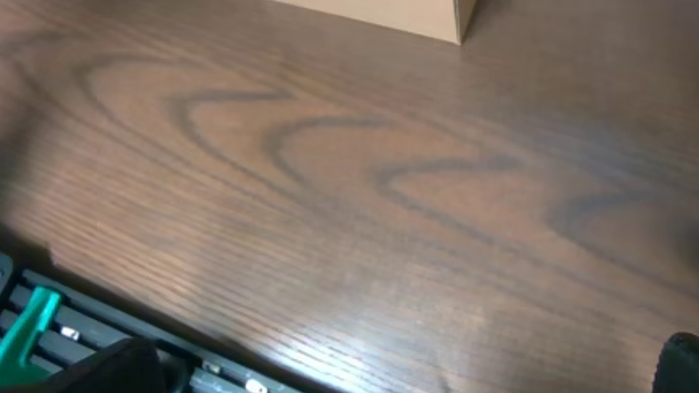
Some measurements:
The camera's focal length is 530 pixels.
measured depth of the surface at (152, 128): 47.2 cm
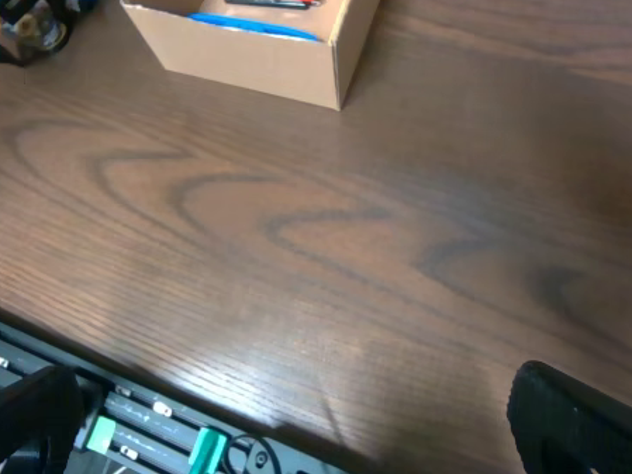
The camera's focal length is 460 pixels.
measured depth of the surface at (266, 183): 42.1 cm
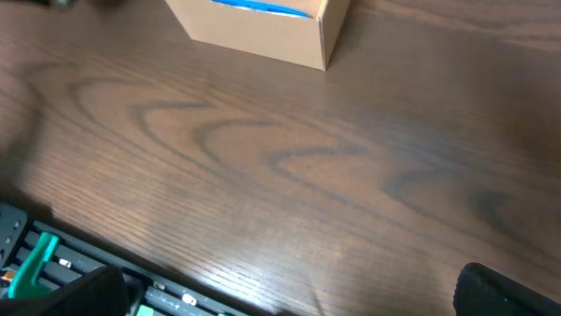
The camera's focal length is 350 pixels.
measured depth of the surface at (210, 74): 45.9 cm
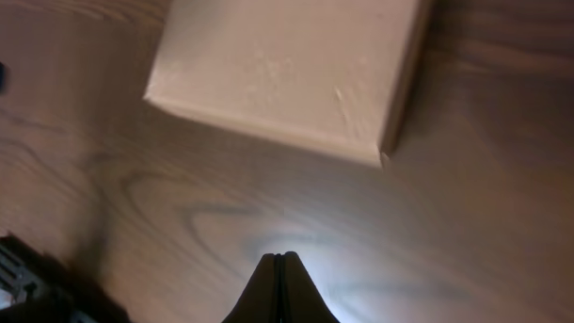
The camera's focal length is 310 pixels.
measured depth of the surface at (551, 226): 23.3 cm
